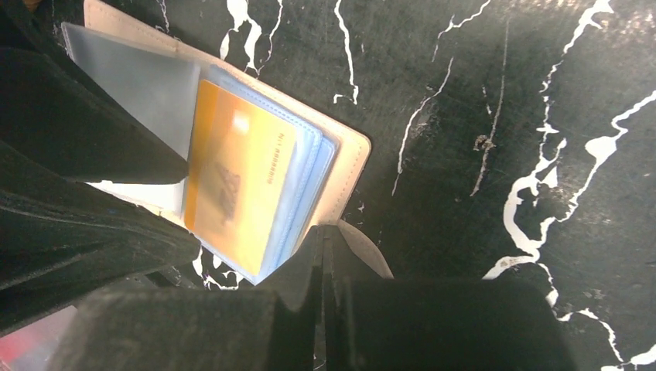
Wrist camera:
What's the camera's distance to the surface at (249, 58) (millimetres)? 145 millimeters
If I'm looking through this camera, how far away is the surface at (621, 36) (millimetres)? 89 millimeters
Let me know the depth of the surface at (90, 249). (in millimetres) 111 millimeters
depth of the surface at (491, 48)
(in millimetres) 103 millimeters
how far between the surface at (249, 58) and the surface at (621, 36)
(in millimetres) 127 millimeters
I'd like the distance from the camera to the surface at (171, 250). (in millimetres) 133 millimeters
